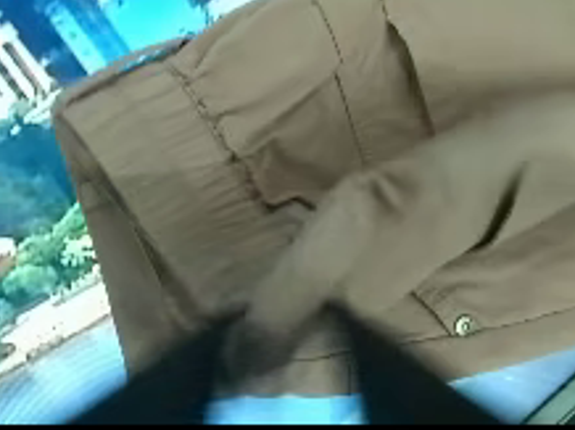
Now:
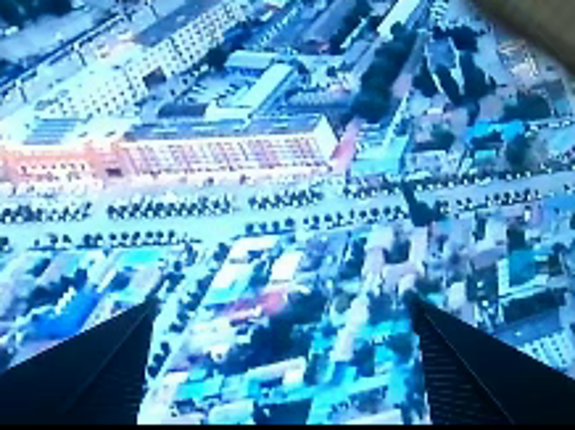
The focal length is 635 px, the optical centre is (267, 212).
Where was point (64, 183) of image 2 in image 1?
out of view
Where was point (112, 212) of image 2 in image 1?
out of view
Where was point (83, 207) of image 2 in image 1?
out of view
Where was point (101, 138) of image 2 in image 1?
out of view
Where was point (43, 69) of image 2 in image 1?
out of view
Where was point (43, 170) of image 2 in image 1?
out of view
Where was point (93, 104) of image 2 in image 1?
out of view
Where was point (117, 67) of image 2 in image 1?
out of view
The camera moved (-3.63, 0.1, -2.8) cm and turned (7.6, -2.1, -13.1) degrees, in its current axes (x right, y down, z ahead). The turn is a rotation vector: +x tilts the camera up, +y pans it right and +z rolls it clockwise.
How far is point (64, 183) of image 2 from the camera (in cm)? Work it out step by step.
Same point in image 1: out of view, so can't triangulate
Depth: about 27.3 cm
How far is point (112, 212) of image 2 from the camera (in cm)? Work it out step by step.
Same point in image 1: out of view, so can't triangulate
Depth: about 27.3 cm
